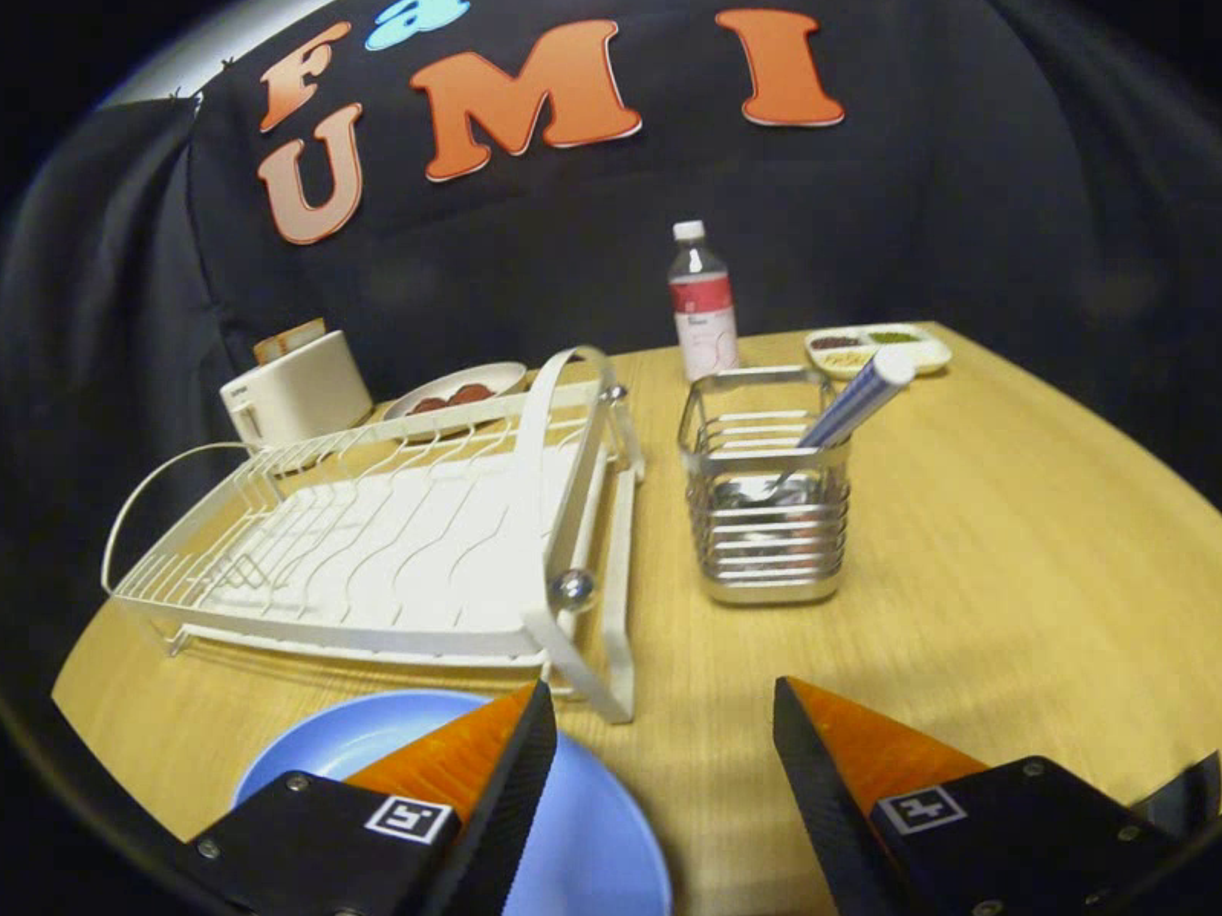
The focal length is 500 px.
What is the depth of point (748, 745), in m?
0.17
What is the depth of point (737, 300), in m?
0.68
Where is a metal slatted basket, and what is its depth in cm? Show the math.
Pixel: (767, 483)
Endpoints: (686, 490), (848, 481)
Apparent size = sqrt((848 - 686)^2 + (490 - 481)^2) = 162 px
True size: about 6.6 cm
Depth = focal length * true size / apparent size = 500 * 6.6 / 162 = 20.4 cm
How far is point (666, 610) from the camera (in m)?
0.25
